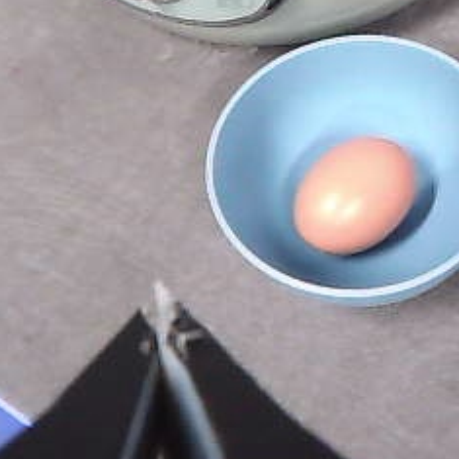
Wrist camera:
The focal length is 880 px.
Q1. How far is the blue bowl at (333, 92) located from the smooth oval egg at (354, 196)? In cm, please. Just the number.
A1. 5.6

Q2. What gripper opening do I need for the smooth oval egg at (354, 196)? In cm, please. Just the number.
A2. 5.5

